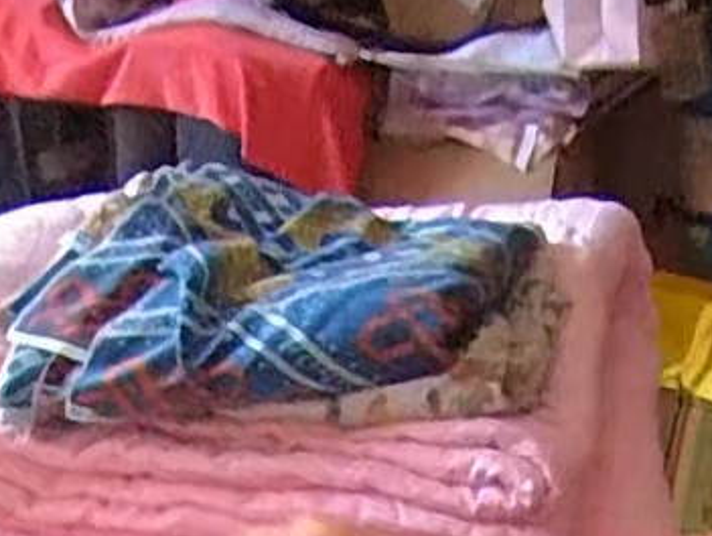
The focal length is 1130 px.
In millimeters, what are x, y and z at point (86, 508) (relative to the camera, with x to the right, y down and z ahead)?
(-152, 135, 661)

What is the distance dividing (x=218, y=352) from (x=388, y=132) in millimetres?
959

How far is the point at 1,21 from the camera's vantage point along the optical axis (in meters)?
1.516

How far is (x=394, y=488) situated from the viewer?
0.605 meters

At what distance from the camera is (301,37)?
1467 millimetres

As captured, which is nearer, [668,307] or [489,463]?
[489,463]

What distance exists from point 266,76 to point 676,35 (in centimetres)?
51.0

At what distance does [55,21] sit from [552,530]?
1148 mm

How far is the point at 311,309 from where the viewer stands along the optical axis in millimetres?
624

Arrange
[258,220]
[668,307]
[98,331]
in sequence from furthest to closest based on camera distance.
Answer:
[668,307] > [258,220] > [98,331]

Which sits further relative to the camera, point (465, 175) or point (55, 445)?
point (465, 175)

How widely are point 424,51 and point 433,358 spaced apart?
88.4 cm

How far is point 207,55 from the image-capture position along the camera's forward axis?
142.2 cm

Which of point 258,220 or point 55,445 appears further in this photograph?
point 258,220

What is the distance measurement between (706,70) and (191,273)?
2.929 ft

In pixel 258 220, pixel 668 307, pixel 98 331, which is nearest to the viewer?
pixel 98 331

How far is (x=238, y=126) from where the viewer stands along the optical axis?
1.440m

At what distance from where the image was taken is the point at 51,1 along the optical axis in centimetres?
151.8

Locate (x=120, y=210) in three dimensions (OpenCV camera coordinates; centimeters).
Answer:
(-15.3, -3.8, 74.9)

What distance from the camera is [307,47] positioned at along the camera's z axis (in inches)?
57.17

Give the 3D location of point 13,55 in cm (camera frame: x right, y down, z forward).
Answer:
(-44.6, -27.7, 149.3)

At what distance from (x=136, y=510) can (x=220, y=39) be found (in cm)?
87.3

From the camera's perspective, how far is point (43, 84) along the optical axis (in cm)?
146.2
